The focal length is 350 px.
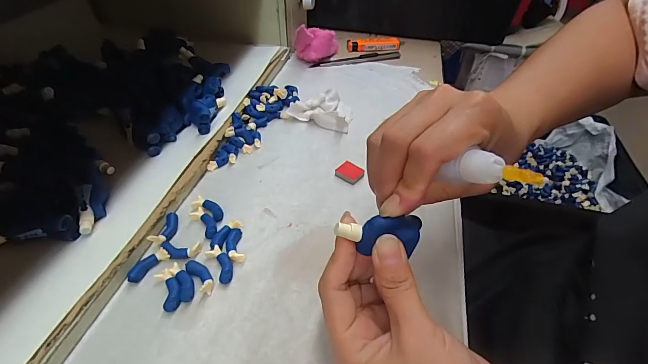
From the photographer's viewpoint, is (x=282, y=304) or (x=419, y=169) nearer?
(x=419, y=169)

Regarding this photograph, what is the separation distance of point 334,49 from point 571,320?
43.1 centimetres

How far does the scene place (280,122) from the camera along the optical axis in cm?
39.3

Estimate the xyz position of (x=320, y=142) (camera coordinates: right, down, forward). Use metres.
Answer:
(-0.003, -0.041, 0.363)

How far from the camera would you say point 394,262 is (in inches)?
7.10

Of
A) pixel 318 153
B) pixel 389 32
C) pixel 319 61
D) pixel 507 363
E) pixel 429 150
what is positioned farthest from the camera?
pixel 389 32

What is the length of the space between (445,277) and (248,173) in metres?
0.192

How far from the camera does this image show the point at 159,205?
0.896 ft

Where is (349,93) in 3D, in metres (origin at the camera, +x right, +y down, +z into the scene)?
(0.032, -0.111, 0.440)

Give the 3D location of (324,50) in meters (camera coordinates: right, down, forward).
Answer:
(0.001, -0.184, 0.493)

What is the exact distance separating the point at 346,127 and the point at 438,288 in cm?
19.5

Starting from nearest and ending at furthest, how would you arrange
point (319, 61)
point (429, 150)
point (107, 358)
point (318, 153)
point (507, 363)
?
point (429, 150) → point (107, 358) → point (507, 363) → point (318, 153) → point (319, 61)

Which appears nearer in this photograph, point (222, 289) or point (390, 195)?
point (390, 195)

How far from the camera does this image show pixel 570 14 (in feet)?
4.317

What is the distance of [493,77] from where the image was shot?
1238mm

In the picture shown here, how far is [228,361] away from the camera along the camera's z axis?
0.677 ft

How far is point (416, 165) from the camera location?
17.0cm

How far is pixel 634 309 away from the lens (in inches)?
7.45

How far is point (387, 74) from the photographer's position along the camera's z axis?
1.586ft

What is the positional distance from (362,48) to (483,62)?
84.7cm

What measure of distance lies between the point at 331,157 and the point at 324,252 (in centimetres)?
11.0

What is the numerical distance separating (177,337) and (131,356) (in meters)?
0.026

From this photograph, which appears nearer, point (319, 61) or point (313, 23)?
point (319, 61)
